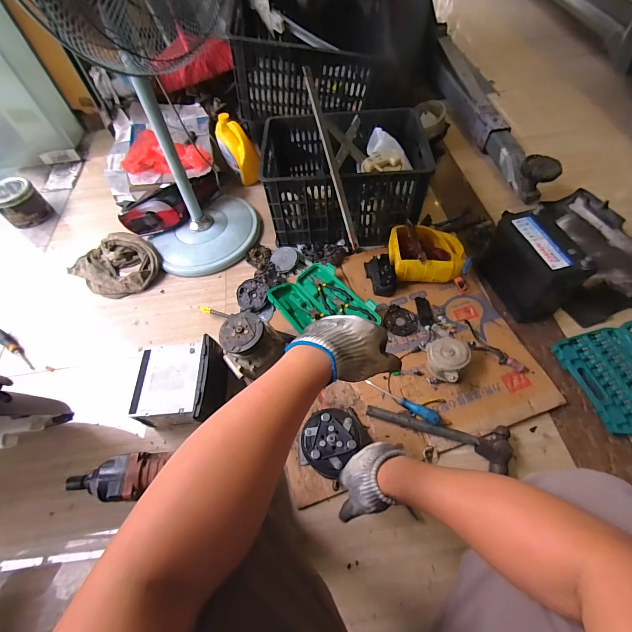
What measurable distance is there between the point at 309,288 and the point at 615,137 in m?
1.553

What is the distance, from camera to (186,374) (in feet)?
2.727

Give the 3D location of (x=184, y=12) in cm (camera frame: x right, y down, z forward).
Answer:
(-55.1, -127.3, 138.7)

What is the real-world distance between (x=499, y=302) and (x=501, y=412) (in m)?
0.359

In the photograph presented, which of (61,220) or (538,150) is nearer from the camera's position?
(61,220)

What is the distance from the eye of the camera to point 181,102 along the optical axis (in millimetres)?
1569

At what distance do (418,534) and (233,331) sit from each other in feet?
1.975

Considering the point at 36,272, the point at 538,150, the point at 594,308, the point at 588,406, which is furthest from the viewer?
the point at 538,150

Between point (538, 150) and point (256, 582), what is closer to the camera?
point (256, 582)

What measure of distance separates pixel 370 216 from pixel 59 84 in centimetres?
172.4

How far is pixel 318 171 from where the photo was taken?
1268 mm

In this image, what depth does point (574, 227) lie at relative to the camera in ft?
3.598

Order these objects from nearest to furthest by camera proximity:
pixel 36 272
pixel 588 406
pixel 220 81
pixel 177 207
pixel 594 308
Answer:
pixel 588 406, pixel 594 308, pixel 177 207, pixel 36 272, pixel 220 81

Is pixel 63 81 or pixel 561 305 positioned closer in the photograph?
pixel 561 305

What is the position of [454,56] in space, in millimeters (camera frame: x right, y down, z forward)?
(653, -1221, 1541)

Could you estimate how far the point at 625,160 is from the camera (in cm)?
139.7

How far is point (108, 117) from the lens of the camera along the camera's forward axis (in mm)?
1459

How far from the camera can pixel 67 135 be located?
162.6 cm

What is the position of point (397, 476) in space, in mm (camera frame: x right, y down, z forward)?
(110, 216, 447)

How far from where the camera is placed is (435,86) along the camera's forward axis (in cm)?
162.8

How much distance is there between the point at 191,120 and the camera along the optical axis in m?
1.456

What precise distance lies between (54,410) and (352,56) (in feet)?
4.127

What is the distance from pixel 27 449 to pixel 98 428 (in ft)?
0.485
